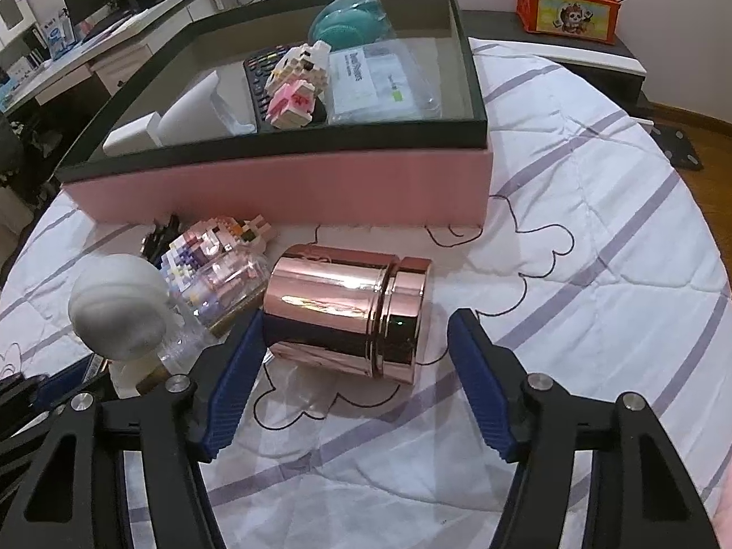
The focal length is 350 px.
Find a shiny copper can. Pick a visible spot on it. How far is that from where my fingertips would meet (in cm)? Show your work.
Where the fingertips would meet: at (358, 323), depth ≈ 12.9 cm
Shiny copper can: at (338, 308), depth ≈ 10.4 cm
Ahead = object depth − fingertip depth = 10.4 − 12.9 = -2.5 cm
Right of the fingertips ≈ -0.6 cm
Down from the fingertips ≈ -1.2 cm
Distance = √(ahead² + right² + down²) = √((-2.5)² + (-0.6)² + (-1.2)²) = 2.8 cm
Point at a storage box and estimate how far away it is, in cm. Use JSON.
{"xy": [575, 16], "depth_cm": 77.2}
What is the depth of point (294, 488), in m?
0.103
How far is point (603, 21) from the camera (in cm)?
74.7
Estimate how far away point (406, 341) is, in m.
0.099
